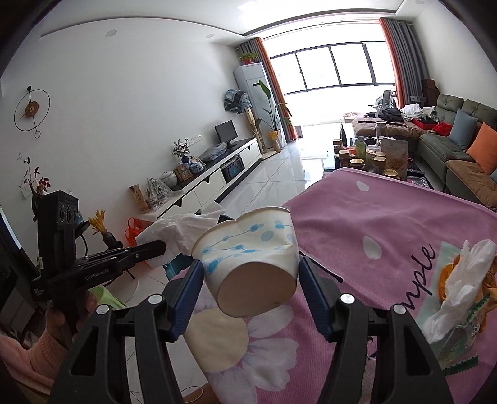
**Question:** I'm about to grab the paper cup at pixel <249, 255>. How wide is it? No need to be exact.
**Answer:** 0.06 m.

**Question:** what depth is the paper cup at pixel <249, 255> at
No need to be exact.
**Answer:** 0.10 m.

